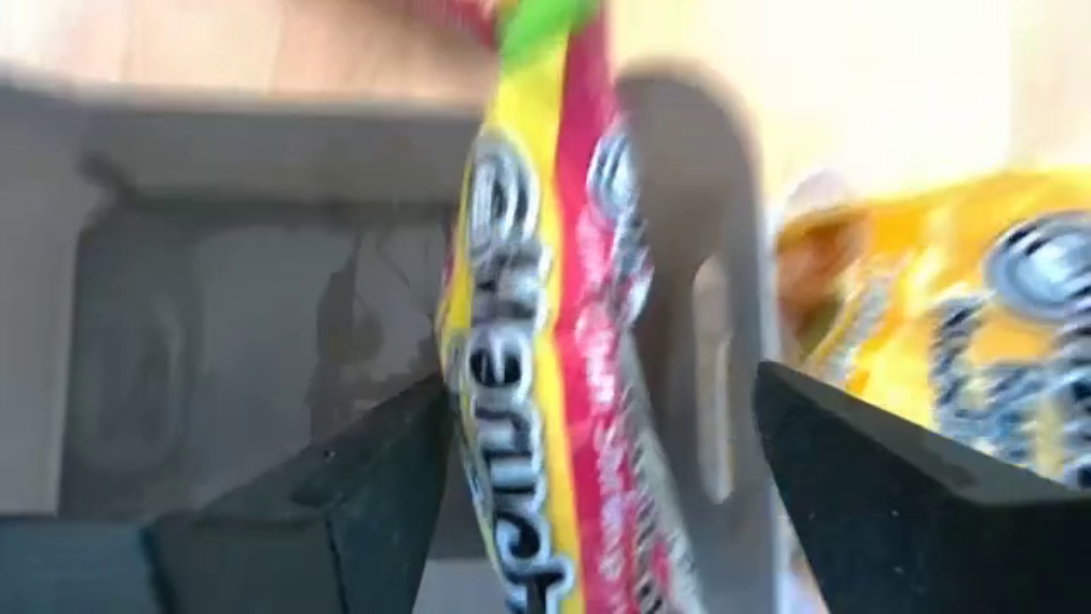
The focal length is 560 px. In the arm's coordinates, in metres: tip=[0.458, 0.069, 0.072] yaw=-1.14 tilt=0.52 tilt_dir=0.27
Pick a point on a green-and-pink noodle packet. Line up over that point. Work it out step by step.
Green-and-pink noodle packet: at (537, 341)
Where the gripper would land: (600, 404)
Gap right in the picture ≈ -0.014 m
Gap up in the picture ≈ 0.010 m
Picture right, in the arm's axes = (cos(yaw), sin(yaw)) = (cos(-1.14), sin(-1.14)) = (0.418, -0.909)
Picture up, in the arm's axes = (-sin(yaw), cos(yaw)) = (0.909, 0.418)
Move = gap right * picture right + gap up * picture up = -0.014 * (0.418, -0.909) + 0.010 * (0.909, 0.418) = (0.003, 0.017) m
New position = tip + move = (0.458, 0.069) + (0.003, 0.017) = (0.461, 0.086) m
Distance to move = sqrt(0.003^2 + 0.017^2) = 0.017 m
Already lined up (within 0.02 m)? 0.017 < 0.02, so yes
